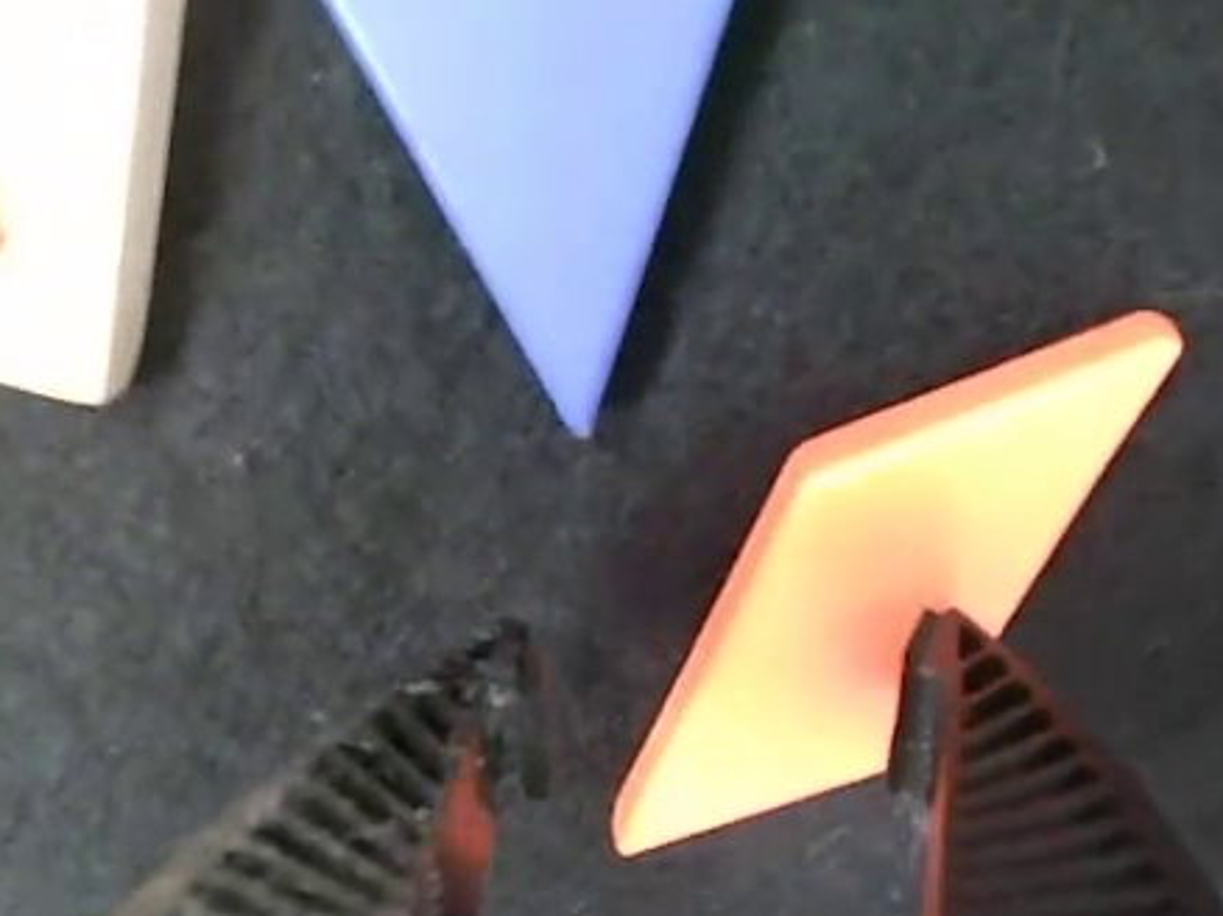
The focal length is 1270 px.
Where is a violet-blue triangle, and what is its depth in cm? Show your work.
Position in the image: (548, 51)
Opposite edges: (332, 21), (687, 140)
Span in pixels = √((687 − 332)² + (140 − 21)²) = 374 px
Actual span ≈ 3.0 cm
Distance = focal length × actual span / span in pixels = 1270 × 3.0 / 374 = 10.2 cm
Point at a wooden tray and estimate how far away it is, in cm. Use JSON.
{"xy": [1, 261], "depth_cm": 11.1}
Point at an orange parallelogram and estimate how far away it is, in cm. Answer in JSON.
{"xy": [897, 571], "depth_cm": 12.2}
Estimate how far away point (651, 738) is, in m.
0.135
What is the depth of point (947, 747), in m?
0.106
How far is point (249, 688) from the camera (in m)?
0.136
